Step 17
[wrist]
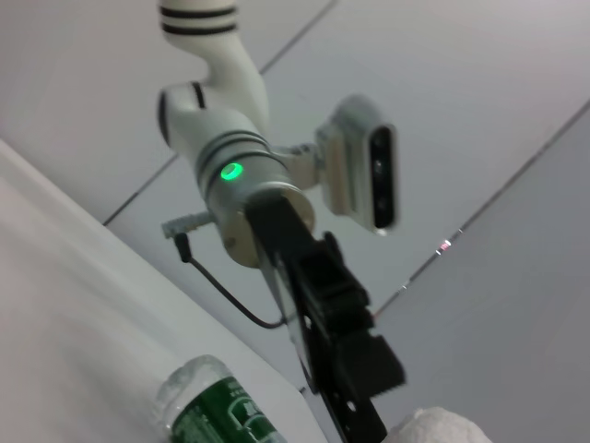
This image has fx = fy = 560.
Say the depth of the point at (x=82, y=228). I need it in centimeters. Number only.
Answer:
67.0
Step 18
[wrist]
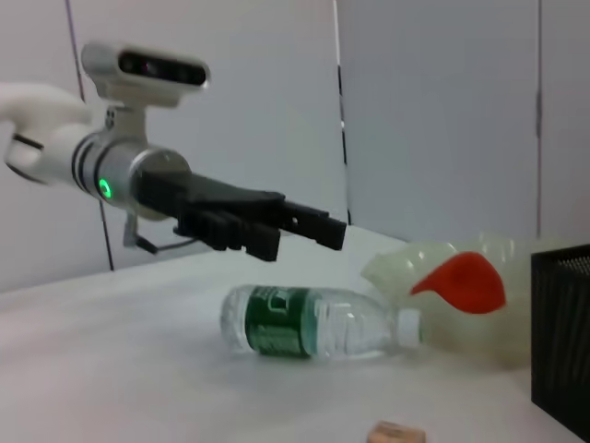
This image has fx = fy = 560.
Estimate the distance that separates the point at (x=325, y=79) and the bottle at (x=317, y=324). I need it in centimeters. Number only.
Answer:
56.5
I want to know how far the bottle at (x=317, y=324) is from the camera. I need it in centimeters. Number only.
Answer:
47.1
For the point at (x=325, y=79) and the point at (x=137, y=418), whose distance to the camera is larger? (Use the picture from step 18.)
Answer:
point at (x=325, y=79)
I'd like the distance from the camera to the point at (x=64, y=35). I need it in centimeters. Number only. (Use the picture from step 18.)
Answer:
78.5
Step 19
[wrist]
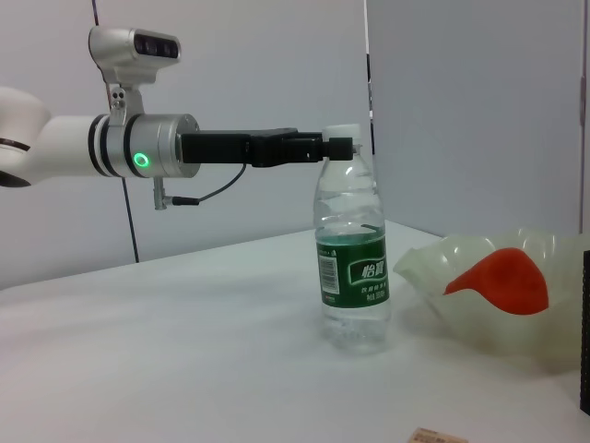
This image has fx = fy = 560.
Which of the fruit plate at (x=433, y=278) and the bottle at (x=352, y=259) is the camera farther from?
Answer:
fruit plate
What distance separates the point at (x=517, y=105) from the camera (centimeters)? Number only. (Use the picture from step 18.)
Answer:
62.1
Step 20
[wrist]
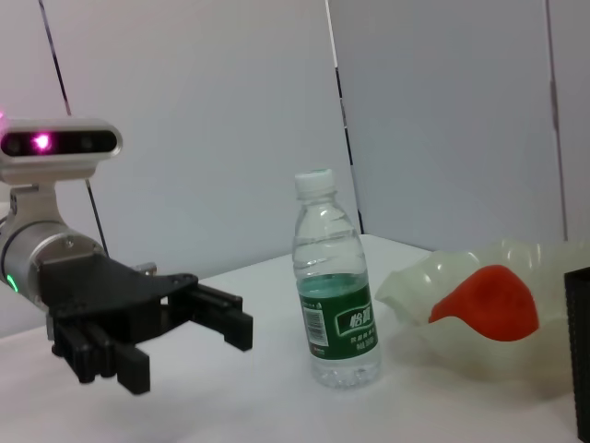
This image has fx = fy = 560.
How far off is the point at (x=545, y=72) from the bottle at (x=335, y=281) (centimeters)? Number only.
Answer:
30.5
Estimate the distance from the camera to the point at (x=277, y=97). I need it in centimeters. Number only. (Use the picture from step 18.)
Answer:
90.9
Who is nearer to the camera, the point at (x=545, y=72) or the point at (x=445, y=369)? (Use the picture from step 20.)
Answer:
point at (x=445, y=369)
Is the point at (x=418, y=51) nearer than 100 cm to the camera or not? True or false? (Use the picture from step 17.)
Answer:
True
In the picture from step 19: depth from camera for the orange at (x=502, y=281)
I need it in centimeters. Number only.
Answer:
47.6
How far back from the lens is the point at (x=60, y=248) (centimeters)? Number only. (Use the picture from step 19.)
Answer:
81.1
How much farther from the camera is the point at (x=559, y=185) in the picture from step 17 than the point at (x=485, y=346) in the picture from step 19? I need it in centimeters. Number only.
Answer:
37.2
